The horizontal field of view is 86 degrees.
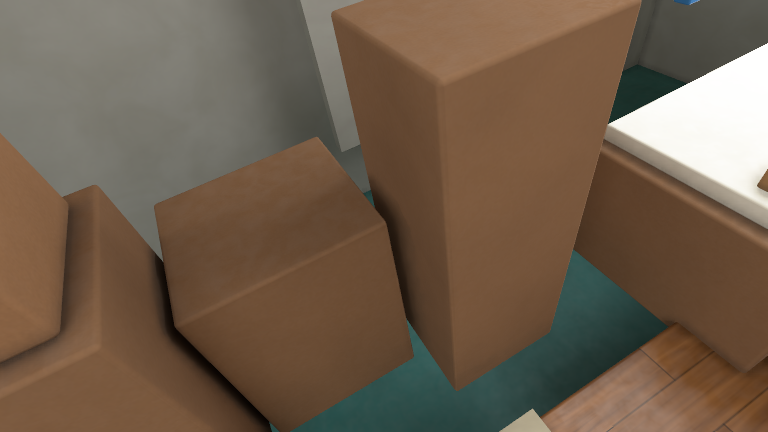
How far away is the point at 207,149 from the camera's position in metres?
2.397

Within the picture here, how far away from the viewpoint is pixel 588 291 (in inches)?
91.63

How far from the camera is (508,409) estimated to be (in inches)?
77.15

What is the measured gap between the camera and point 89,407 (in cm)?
65.1

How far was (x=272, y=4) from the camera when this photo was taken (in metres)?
2.112

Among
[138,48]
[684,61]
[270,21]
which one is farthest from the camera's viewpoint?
[684,61]

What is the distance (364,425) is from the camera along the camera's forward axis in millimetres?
2005

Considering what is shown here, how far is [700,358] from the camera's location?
49.39 inches

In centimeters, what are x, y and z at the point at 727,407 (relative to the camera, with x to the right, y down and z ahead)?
(96.0, 53.5, 115.4)

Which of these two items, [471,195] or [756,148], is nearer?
[471,195]

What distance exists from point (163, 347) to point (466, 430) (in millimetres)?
1565

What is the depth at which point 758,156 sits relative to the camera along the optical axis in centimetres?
111.9

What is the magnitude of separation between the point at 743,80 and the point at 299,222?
1.512 m

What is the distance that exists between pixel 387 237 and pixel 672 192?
2.708 feet

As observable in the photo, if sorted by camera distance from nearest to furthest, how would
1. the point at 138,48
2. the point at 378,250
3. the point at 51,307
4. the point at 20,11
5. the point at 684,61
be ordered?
the point at 51,307, the point at 378,250, the point at 20,11, the point at 138,48, the point at 684,61

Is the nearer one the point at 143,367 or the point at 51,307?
the point at 51,307

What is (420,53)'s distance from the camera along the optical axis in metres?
0.642

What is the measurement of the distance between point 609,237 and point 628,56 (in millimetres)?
3120

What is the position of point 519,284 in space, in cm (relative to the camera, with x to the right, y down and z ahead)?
(35.6, 18.0, 108.6)

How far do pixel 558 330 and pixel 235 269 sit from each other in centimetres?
185.5

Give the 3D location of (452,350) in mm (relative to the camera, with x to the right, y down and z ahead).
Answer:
(191, 375, 1150)

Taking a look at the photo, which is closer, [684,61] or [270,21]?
[270,21]

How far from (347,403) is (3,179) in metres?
1.802
